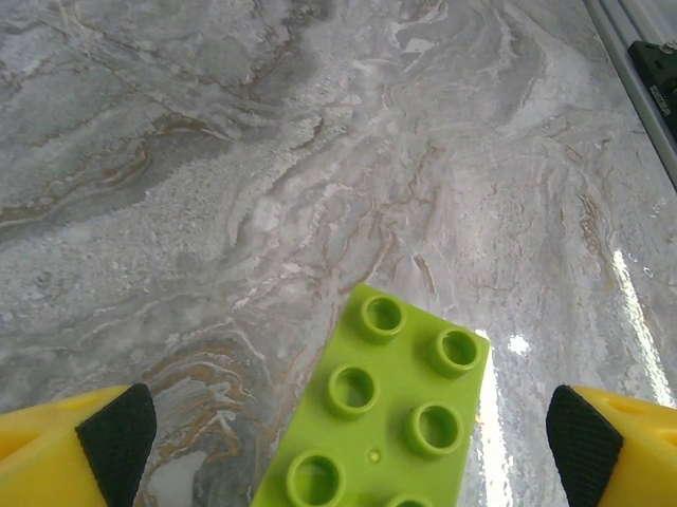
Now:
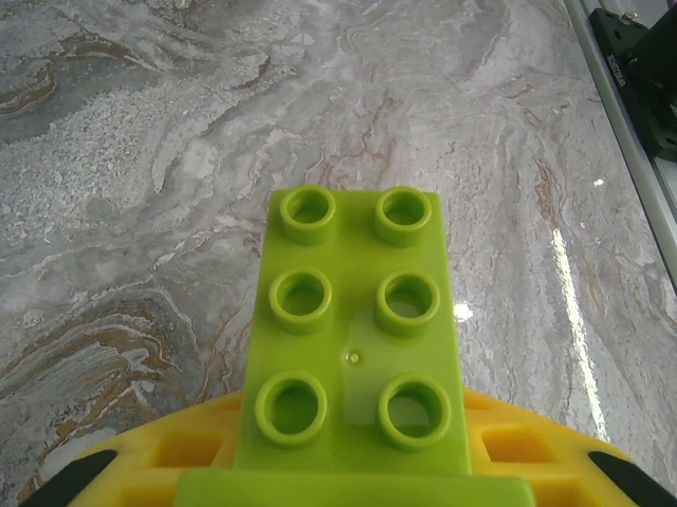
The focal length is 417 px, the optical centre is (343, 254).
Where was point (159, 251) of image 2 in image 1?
[235, 297]
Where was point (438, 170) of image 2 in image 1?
[482, 211]
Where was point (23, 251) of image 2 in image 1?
[129, 300]
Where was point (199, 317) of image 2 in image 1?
[271, 354]
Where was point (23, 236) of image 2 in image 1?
[128, 287]
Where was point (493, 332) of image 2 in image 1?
[543, 365]
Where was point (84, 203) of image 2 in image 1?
[174, 257]
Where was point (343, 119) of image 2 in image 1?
[390, 170]
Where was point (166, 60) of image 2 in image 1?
[235, 130]
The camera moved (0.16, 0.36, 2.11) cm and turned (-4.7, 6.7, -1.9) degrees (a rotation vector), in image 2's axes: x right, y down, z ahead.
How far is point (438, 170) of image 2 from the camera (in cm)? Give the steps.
In image 1: (482, 211)
Lens distortion: small
Without the rotation = (482, 211) rotated by (4.7, -6.7, 1.9) degrees = (433, 182)
Shift in y = 182 − 170 = 12 px
Pixels from centre = 182 − 254 = -72 px
Depth = (focal length × move down − pixels from centre × move ahead) / shift = (417 × 0.36 − (-72) × 2.11) / 12 = (150.12 − (-151.92)) / 12 = 302.04 / 12 = 25.2 cm
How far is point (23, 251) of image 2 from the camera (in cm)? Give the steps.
In image 1: (129, 300)
Lens distortion: small
Without the rotation = (129, 300) rotated by (4.7, -6.7, 1.9) degrees = (64, 259)
Shift in x = 64 − 23 = 41 px
Pixels from centre = 64 − 343 = -279 px
Depth = (focal length × move right − pixels from centre × move ahead) / shift = (417 × 0.16 − (-279) × 2.11) / 41 = (66.72 − (-588.69)) / 41 = 655.41 / 41 = 16.0 cm
